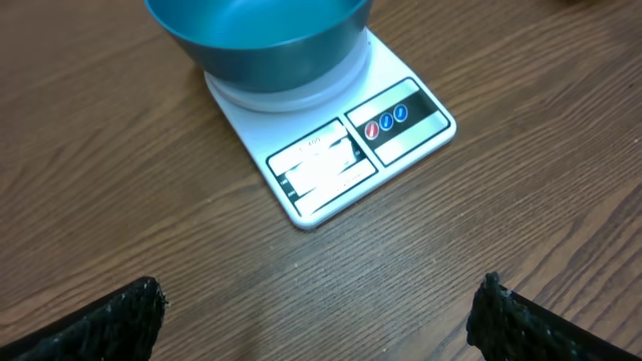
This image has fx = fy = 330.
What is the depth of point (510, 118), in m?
0.28
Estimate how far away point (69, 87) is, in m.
0.32
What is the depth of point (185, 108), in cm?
30.1
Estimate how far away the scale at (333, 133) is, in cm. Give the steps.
Real size ~ 15.1 cm
Edge pixels: (251, 156), (402, 60)
Size in the image = sqrt((402 - 251)**2 + (156 - 60)**2) = 179 px
Distance = focal length * real size / size in the image = 330 * 15.1 / 179 = 27.8 cm
